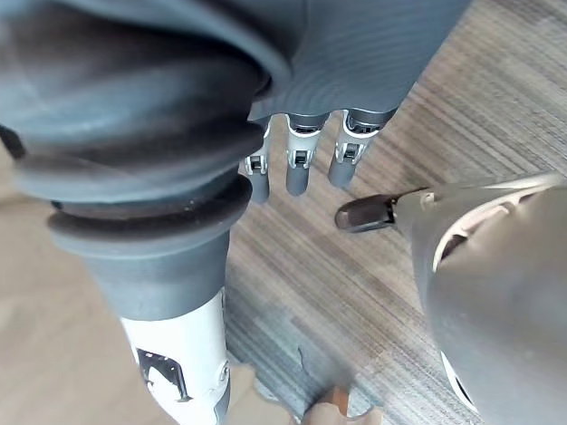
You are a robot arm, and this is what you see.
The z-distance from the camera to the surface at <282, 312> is 0.677 meters.
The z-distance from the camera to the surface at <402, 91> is 0.092 meters.
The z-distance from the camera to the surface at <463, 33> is 0.535 meters.
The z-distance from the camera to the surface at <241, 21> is 0.045 meters.
